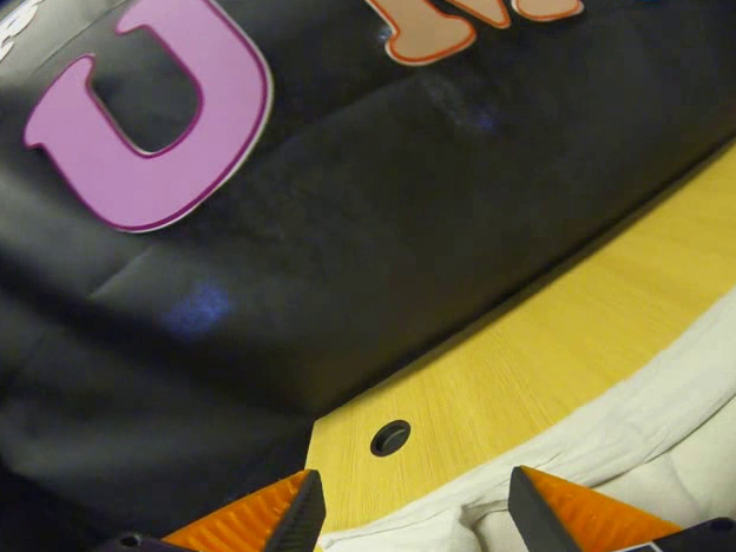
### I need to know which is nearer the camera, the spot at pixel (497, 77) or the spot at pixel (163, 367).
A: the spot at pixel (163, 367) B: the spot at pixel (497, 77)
B

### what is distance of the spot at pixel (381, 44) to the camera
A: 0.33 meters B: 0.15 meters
A

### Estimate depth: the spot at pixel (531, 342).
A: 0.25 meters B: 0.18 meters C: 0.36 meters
C

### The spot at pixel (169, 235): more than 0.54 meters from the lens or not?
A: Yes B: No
B

